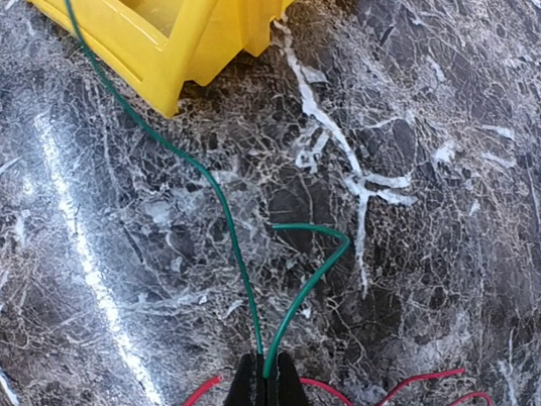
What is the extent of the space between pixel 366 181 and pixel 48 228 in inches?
6.06

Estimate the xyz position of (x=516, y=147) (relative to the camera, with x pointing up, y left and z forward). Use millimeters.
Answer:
(29, -135, 155)

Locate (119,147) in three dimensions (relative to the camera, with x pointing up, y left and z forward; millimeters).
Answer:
(26, 71, 152)

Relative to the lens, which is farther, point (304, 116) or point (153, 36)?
point (304, 116)

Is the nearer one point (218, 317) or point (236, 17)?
point (236, 17)

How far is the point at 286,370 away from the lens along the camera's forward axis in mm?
82

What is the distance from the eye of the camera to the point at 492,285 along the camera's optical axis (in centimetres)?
14.6

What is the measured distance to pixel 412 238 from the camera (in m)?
0.148

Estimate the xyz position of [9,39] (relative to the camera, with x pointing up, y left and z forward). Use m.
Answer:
(0.103, 0.167, 0.160)

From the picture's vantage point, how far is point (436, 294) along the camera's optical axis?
145 mm

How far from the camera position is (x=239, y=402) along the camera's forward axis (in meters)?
0.068

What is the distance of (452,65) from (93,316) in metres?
0.223

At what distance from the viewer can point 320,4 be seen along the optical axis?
16.3 cm

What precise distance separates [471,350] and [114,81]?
0.737 ft

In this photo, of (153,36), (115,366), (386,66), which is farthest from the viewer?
(386,66)

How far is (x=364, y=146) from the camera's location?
15.3 cm

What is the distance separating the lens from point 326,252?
0.482 feet

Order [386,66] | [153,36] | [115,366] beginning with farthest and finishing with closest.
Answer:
[386,66], [115,366], [153,36]

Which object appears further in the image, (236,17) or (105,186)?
(105,186)

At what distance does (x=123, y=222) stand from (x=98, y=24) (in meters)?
0.088

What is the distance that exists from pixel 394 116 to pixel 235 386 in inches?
5.32

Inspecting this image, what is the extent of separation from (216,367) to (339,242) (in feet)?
0.253

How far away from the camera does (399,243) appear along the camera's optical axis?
0.485ft
